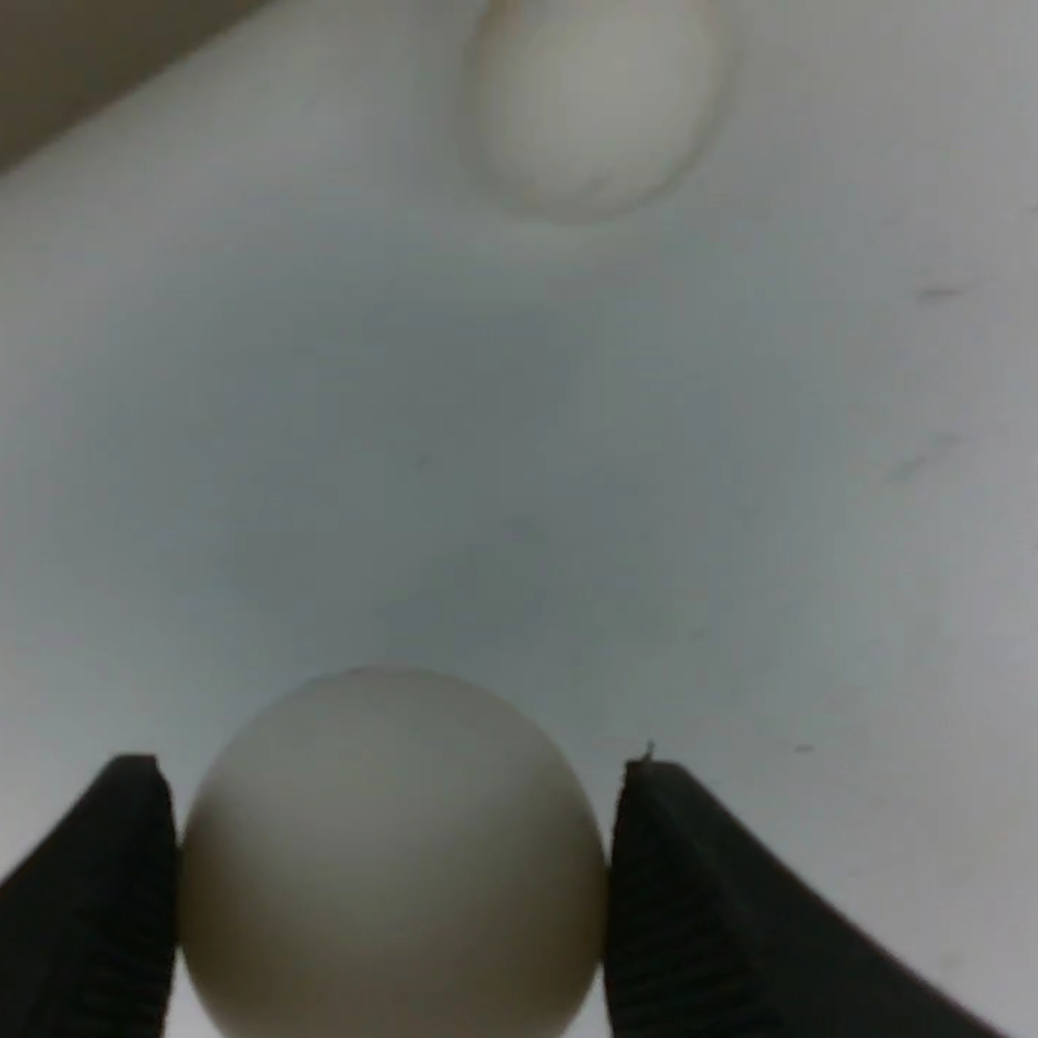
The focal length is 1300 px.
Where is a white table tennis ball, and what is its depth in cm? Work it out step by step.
Location: (391, 913)
Edges: (182, 853), (603, 853)
Size in pixels = 603 − 182 = 421 px
Physical size ≈ 3.6 cm
Distance = focal length × physical size / size in pixels = 1300 × 3.6 / 421 = 11.1 cm
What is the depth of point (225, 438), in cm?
21.7
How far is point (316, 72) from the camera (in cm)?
23.0
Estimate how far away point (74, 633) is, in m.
0.210
